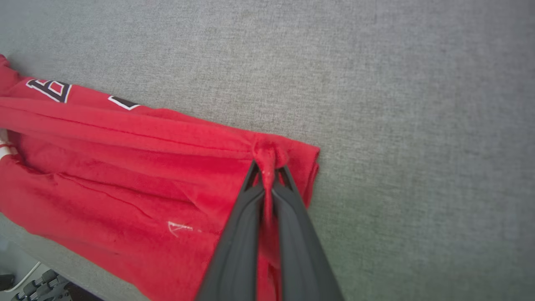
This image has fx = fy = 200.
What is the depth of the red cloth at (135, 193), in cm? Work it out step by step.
Physical size ≈ 13.2 cm
Opposite edges: (112, 273), (160, 108)
Apparent size = √((160 - 112)² + (273 - 108)²) = 172 px
Depth = focal length · physical size / apparent size = 200 · 13.2 / 172 = 15.3 cm
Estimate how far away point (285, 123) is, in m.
0.14
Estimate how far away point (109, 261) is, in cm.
14.9
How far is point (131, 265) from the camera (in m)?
0.14
